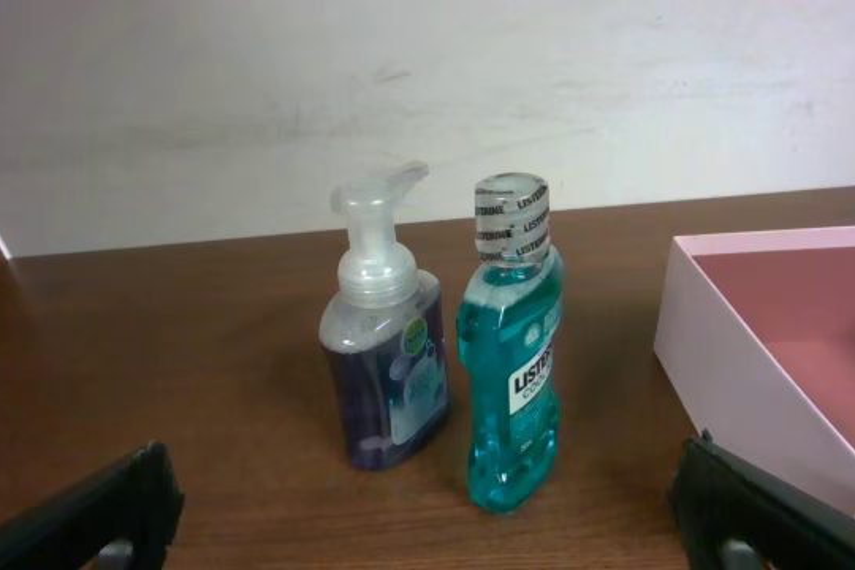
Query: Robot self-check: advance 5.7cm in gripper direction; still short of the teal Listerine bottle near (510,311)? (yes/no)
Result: Yes
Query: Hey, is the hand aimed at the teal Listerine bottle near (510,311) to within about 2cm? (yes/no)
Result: No
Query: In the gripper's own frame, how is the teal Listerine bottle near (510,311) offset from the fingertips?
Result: Right: 3.4cm; down: 3.0cm; forward: 11.5cm
